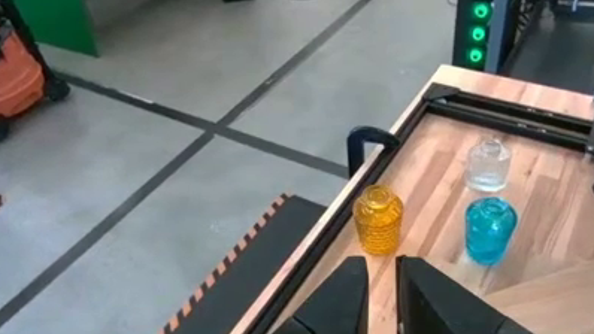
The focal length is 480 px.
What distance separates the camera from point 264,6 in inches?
141.43

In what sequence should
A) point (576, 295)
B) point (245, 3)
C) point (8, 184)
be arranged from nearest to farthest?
point (576, 295) < point (8, 184) < point (245, 3)

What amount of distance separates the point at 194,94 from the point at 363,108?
971mm

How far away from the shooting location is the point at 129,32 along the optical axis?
352.7cm

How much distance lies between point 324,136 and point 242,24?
4.667ft

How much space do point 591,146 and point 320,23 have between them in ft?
8.804

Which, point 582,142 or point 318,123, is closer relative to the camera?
point 582,142

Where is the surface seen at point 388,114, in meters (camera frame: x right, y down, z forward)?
(0.467, -0.265, 2.427)

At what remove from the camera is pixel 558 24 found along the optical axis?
2.567m

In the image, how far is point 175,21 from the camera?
3.566 m

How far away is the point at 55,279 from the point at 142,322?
45.4 centimetres

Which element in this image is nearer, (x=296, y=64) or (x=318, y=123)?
(x=318, y=123)

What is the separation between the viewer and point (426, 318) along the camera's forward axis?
7.8 cm

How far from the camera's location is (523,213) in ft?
2.418

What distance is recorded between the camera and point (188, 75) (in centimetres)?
298.9

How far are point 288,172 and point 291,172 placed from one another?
0.014 metres

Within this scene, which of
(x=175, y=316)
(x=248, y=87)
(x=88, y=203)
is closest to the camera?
(x=175, y=316)

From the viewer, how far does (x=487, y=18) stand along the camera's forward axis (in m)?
2.263

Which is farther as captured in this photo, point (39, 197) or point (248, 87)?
point (248, 87)

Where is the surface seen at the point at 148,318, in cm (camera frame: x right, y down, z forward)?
(-51.1, 52.8, 170.4)

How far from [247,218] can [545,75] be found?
5.088 ft

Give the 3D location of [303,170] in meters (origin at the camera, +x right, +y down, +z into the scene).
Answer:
(0.036, 0.019, 2.190)

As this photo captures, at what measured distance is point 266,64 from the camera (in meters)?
2.972
